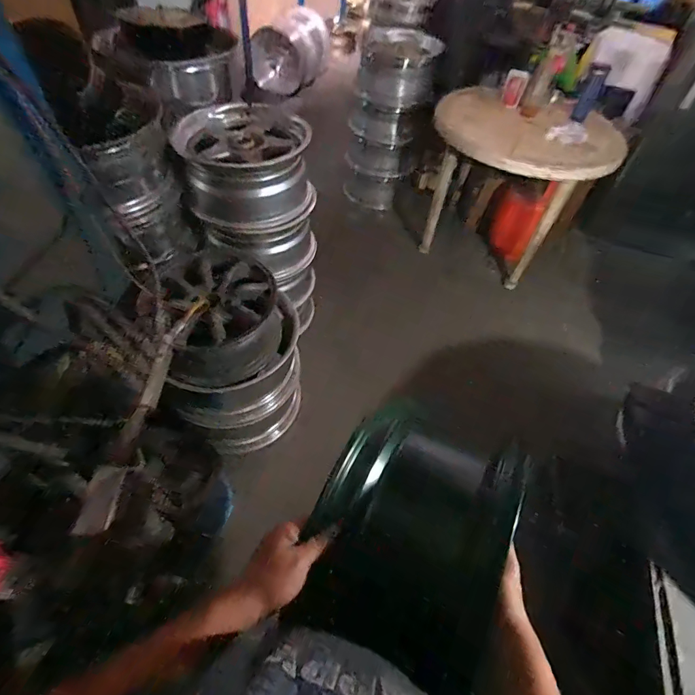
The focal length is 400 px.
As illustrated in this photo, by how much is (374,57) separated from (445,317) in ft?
5.405

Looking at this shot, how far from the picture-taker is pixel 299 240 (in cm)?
159.6

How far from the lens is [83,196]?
3.475ft

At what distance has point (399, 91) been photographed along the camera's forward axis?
236.9cm

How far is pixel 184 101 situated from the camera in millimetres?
1459

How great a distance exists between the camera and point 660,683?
0.725m

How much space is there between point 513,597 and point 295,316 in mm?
1089

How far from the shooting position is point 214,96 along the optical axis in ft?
4.938

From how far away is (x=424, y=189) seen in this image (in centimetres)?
271.0

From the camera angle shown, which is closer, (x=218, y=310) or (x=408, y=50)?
(x=218, y=310)

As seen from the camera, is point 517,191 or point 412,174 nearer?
point 517,191

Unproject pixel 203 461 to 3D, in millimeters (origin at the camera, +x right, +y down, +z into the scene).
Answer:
(-434, 340, 1205)

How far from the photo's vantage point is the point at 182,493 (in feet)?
3.846

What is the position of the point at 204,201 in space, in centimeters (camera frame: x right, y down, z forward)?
(-51.0, -52.4, 141.5)

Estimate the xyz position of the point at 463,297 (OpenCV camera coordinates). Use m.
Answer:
(0.762, -0.335, 2.636)

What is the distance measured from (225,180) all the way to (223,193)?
0.048m

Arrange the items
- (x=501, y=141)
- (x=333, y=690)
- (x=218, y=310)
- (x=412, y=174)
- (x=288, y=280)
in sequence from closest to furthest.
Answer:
(x=333, y=690), (x=218, y=310), (x=288, y=280), (x=501, y=141), (x=412, y=174)

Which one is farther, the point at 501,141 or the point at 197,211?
the point at 501,141

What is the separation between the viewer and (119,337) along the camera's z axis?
0.623m

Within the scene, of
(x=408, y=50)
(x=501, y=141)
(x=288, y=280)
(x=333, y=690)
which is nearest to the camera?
(x=333, y=690)

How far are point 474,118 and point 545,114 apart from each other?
58.3 centimetres

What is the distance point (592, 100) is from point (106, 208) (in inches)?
87.33

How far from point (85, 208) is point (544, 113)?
2266 mm
